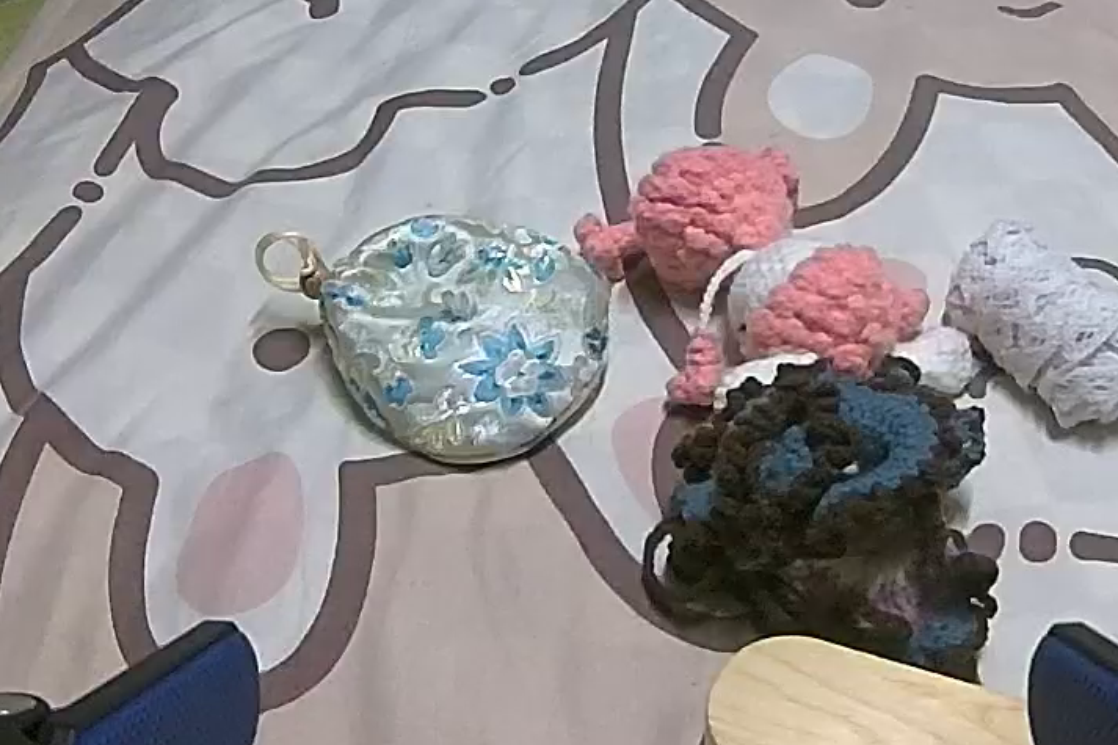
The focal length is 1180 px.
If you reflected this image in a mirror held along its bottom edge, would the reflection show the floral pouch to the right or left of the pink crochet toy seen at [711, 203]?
Left
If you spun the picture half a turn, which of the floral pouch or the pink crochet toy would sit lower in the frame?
The pink crochet toy
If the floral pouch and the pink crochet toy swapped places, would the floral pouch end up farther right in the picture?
Yes
